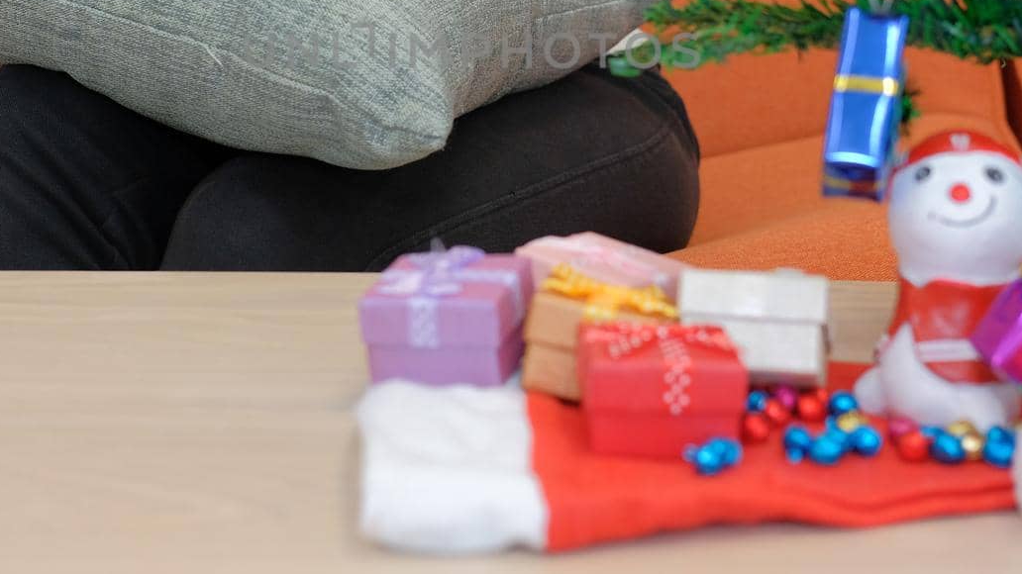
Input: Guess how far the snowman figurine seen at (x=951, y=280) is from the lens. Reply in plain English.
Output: The scene depth at the snowman figurine seen at (x=951, y=280) is 86.1 centimetres.
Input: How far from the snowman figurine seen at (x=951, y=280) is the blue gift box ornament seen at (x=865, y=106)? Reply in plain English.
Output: In the real scene, the blue gift box ornament seen at (x=865, y=106) and the snowman figurine seen at (x=951, y=280) are separated by 8.5 centimetres, point to point.
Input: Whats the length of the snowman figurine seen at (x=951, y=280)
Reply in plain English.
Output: The longest side of the snowman figurine seen at (x=951, y=280) is approximately 12.0 centimetres.
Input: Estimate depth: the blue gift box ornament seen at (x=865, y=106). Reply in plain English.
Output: The z-distance from the camera to the blue gift box ornament seen at (x=865, y=106) is 83.7 centimetres.
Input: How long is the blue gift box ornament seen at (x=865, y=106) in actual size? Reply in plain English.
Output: The real-world length of the blue gift box ornament seen at (x=865, y=106) comes to approximately 7.2 centimetres.
